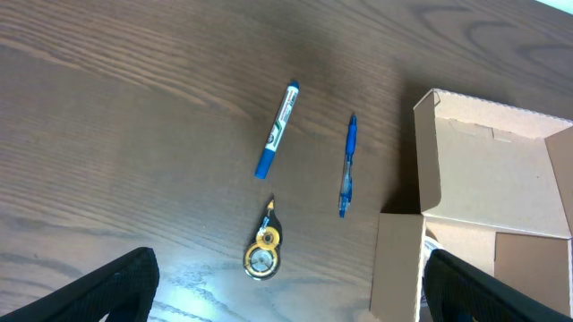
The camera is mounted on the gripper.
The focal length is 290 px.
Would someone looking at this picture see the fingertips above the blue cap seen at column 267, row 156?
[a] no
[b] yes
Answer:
a
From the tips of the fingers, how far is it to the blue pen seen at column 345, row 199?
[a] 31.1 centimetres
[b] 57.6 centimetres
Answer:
a
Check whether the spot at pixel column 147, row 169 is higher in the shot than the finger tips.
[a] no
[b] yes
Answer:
b
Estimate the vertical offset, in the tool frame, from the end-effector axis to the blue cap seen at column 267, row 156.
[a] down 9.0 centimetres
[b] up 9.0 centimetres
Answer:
a
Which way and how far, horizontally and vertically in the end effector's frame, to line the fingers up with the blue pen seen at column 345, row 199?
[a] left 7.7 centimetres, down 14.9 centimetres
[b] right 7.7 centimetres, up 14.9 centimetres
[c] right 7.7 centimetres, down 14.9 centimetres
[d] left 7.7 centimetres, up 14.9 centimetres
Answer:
c
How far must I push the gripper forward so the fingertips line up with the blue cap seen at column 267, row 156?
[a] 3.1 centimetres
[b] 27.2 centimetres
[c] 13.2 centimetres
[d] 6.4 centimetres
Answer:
b
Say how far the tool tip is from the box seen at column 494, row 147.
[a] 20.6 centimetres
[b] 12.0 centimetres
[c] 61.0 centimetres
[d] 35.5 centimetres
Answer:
d
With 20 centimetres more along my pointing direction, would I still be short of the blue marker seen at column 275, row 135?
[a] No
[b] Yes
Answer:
b
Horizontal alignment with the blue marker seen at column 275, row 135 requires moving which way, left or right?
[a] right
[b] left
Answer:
b
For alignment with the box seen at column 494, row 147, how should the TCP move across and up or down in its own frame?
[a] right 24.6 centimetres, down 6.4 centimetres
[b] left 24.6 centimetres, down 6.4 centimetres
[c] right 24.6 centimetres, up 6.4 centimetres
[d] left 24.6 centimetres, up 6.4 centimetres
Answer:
a
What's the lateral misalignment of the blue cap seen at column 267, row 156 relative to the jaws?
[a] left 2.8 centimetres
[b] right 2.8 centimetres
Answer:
a
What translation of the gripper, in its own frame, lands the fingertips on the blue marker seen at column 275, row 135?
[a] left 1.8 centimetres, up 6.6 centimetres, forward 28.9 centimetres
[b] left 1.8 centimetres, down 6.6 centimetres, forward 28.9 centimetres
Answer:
b
